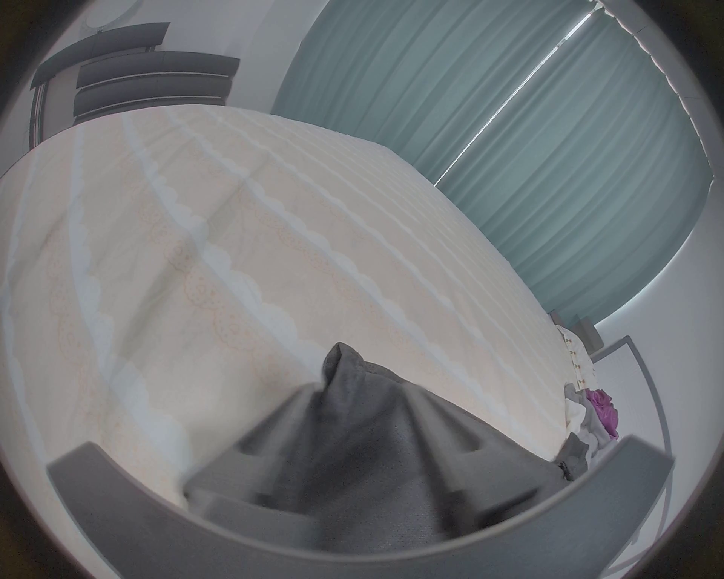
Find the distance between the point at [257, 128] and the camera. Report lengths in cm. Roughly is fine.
26 cm

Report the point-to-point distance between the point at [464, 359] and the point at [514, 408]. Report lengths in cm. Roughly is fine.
12 cm

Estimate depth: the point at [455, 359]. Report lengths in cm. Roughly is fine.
17 cm

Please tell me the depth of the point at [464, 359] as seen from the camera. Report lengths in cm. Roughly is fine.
18 cm

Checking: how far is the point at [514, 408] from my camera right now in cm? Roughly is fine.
18 cm

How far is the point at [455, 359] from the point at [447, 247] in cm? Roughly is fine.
24 cm

